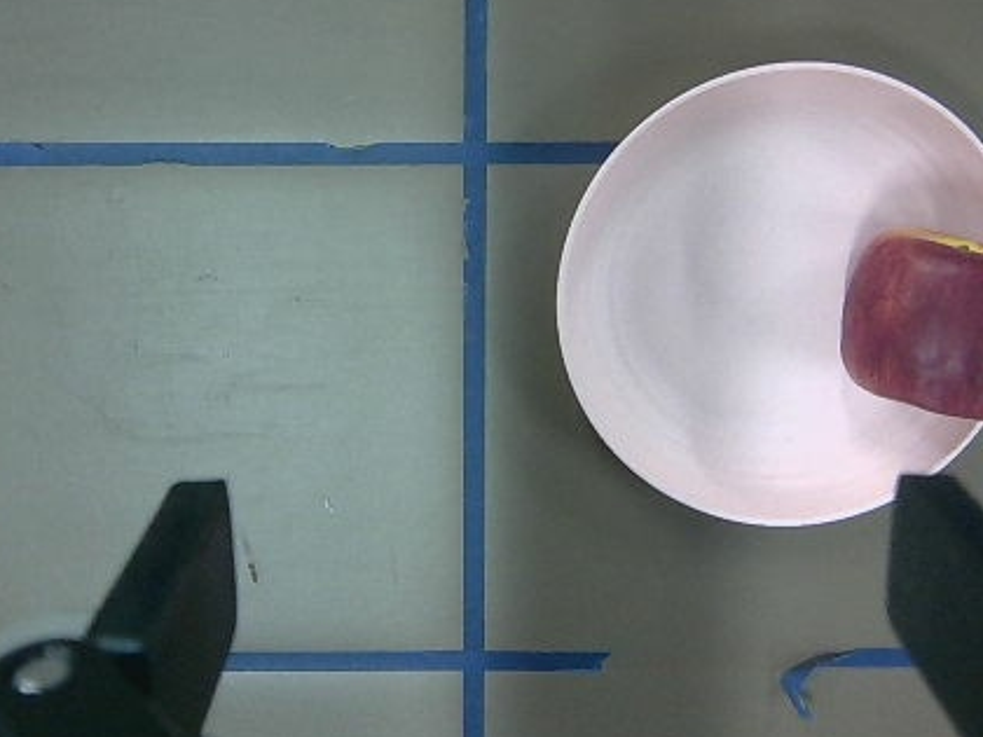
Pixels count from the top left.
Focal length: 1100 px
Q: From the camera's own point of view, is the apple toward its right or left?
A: right
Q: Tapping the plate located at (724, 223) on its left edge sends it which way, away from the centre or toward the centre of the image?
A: away from the centre
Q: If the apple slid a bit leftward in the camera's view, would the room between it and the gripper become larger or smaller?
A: smaller
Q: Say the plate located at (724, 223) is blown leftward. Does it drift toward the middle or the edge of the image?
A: the middle
